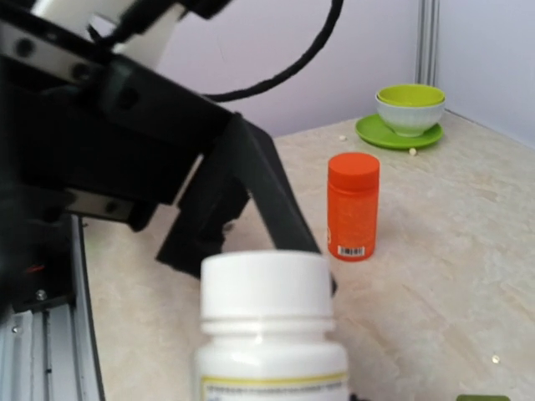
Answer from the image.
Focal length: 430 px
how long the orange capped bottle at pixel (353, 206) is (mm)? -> 116 mm.
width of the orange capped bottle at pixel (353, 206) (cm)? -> 5.1 cm.
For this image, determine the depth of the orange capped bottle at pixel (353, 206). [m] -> 0.411 m.
